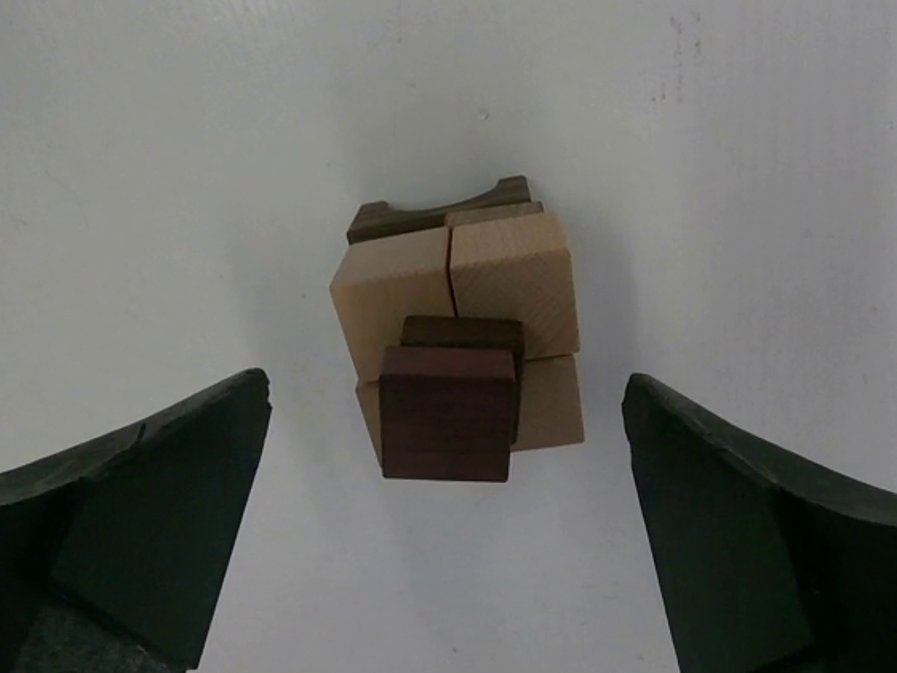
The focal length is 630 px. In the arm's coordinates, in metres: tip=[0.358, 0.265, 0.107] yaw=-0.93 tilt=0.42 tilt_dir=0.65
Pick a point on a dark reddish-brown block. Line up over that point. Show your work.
Dark reddish-brown block: at (448, 402)
Going straight down, the gripper lands at: (444, 384)
Gap right in the picture ≈ 0.001 m
Gap up in the picture ≈ 0.001 m
Picture right, in the arm's axes = (cos(yaw), sin(yaw)) = (cos(-0.93), sin(-0.93)) = (0.598, -0.802)
Picture up, in the arm's axes = (-sin(yaw), cos(yaw)) = (0.802, 0.598)
Move = gap right × picture right + gap up × picture up = 0.001 × (0.598, -0.802) + 0.001 × (0.802, 0.598) = (0.001, 0.000) m
Target = tip + move = (0.358, 0.265) + (0.001, 0.000) = (0.359, 0.265) m
Length of the move = √(0.001² + 0.000²) = 0.001 m
Lined up before the move (within 0.02 m)? 0.001 < 0.02, so yes
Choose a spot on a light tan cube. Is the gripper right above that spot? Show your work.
Light tan cube: at (509, 262)
Going straight down, the gripper lands at: (444, 384)
Gap right in the picture ≈ 0.016 m
Gap up in the picture ≈ 0.024 m
Picture right, in the arm's axes = (cos(yaw), sin(yaw)) = (cos(-0.93), sin(-0.93)) = (0.598, -0.802)
Picture up, in the arm's axes = (-sin(yaw), cos(yaw)) = (0.802, 0.598)
Move = gap right × picture right + gap up × picture up = 0.016 × (0.598, -0.802) + 0.024 × (0.802, 0.598) = (0.029, 0.002) m
Target = tip + move = (0.358, 0.265) + (0.029, 0.002) = (0.387, 0.267) m
Length of the move = √(0.029² + 0.002²) = 0.029 m
Lined up (within 0.02 m)? 0.029 ≥ 0.02, so no
